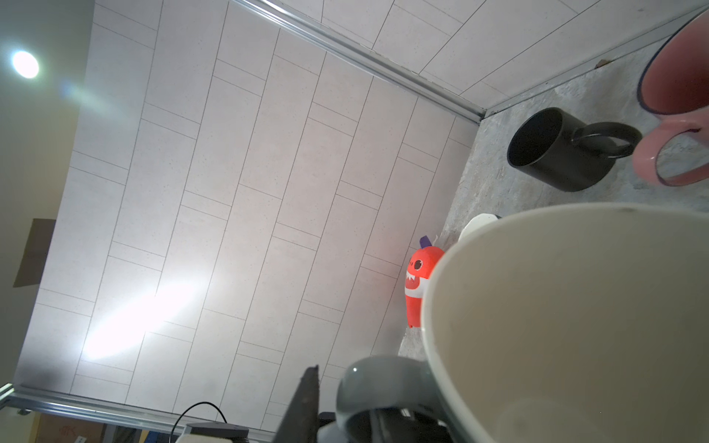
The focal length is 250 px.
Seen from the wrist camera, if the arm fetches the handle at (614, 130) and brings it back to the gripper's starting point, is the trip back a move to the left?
Yes.
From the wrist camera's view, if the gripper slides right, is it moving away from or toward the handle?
Toward.
